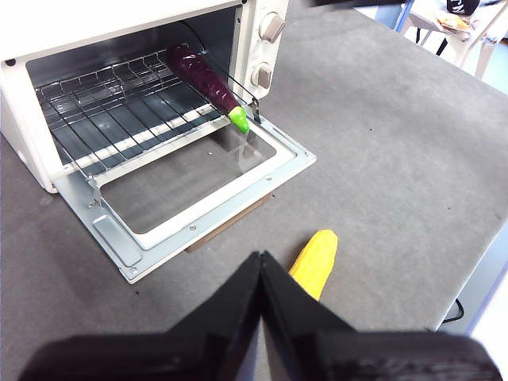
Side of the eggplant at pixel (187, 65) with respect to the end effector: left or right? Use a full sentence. With respect to the fingers, the eggplant at pixel (187, 65) is located on the left.
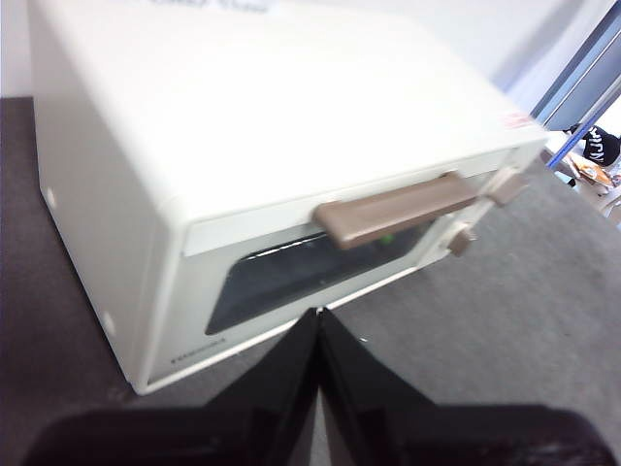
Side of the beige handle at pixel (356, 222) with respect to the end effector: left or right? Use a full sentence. With respect to the fingers, the beige handle at pixel (356, 222) is located on the right.
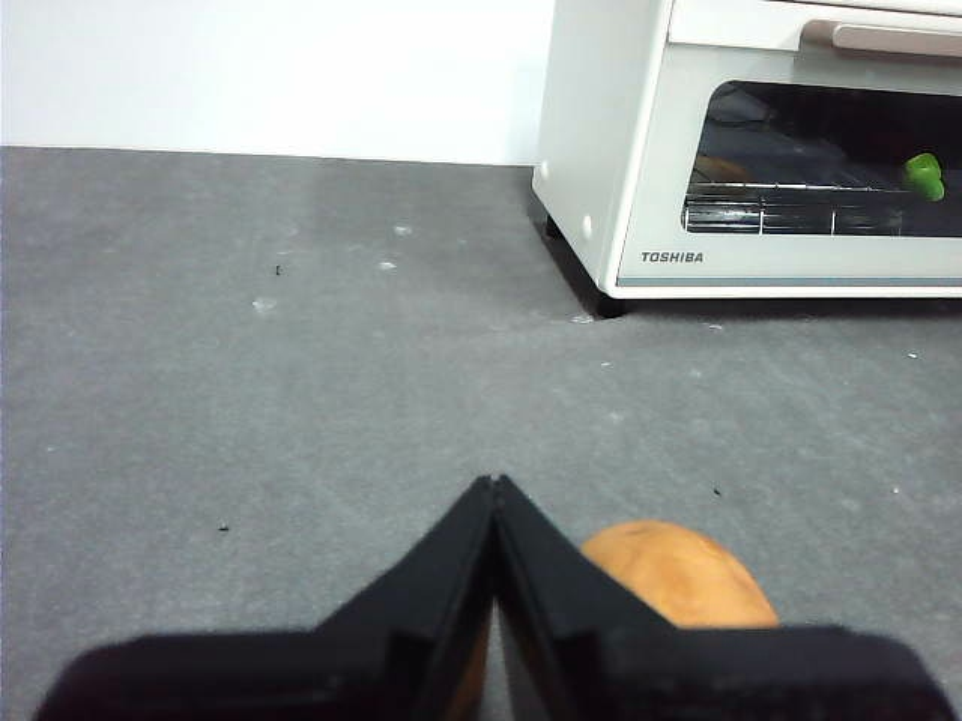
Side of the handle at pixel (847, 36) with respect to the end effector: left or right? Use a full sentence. With respect to the fingers, the handle at pixel (847, 36) is located on the right.
